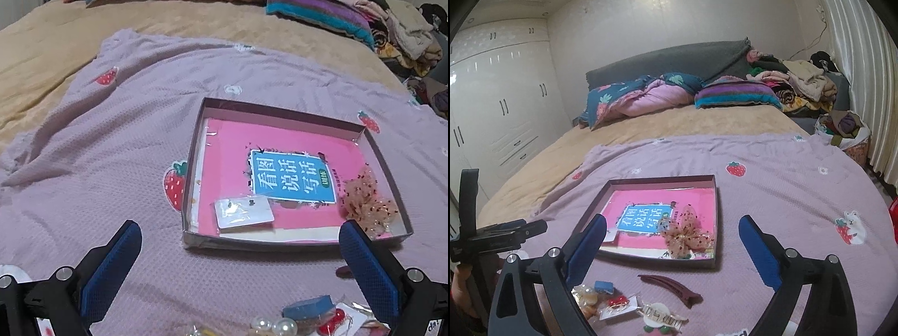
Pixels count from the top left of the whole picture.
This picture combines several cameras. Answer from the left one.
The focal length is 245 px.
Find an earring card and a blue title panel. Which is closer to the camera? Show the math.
Earring card: pixel (244, 215), depth ≈ 27.2 cm
Blue title panel: pixel (292, 182), depth ≈ 33.2 cm
Comparison: 27.2 < 33.2
Closer to the camera: earring card
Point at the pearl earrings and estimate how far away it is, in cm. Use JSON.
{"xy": [275, 327], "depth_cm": 18.0}
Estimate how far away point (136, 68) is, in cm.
44.0
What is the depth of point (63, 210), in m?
0.234
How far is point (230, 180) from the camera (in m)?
0.317
